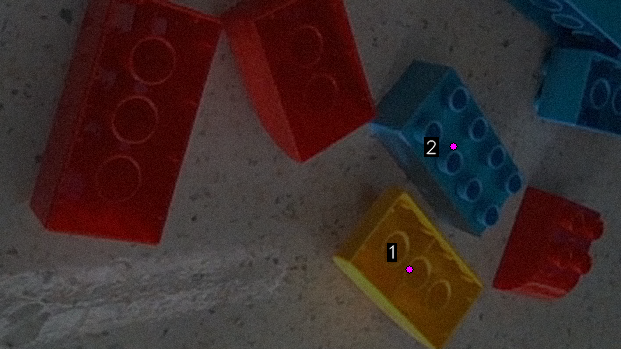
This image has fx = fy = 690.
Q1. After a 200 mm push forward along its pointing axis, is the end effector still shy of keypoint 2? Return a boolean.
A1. False

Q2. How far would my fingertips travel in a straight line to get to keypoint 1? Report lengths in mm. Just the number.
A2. 157

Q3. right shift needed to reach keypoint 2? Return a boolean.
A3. True

